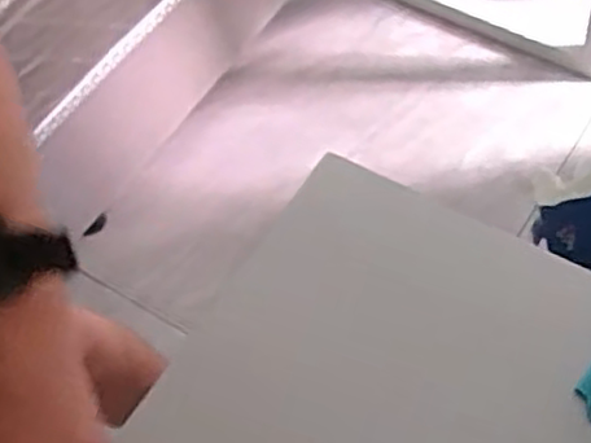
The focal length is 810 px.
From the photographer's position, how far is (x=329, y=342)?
1.497 ft

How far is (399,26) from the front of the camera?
5.243 feet

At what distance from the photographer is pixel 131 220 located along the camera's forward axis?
1498 millimetres

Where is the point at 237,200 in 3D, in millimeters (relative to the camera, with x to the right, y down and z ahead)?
(-100, -36, 1504)

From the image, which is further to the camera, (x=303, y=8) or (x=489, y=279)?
(x=303, y=8)

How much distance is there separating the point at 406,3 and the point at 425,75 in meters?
0.158

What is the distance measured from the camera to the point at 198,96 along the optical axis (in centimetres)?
154.3

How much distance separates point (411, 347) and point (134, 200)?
111.3cm

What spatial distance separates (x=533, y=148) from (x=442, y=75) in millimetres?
231

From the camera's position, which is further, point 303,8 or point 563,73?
point 303,8

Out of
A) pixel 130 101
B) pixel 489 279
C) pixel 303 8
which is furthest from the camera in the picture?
pixel 303 8

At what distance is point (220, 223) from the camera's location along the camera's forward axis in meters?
1.505

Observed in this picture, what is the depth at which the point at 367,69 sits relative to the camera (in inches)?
62.41

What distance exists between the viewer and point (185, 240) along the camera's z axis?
1.507 m

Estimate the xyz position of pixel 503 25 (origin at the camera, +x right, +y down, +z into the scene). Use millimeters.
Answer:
(392, -369, 1540)

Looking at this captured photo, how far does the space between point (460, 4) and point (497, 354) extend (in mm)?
1267

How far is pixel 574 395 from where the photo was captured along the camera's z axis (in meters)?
0.404

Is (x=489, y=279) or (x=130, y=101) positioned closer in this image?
(x=489, y=279)

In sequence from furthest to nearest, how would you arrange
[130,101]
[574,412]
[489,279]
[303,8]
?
1. [303,8]
2. [130,101]
3. [489,279]
4. [574,412]

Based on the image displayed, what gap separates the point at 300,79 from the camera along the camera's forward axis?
5.245ft

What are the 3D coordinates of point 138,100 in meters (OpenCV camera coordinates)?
(-0.256, -0.197, 1.439)

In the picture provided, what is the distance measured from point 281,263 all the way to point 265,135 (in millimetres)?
1102

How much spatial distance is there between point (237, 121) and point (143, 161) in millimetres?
189
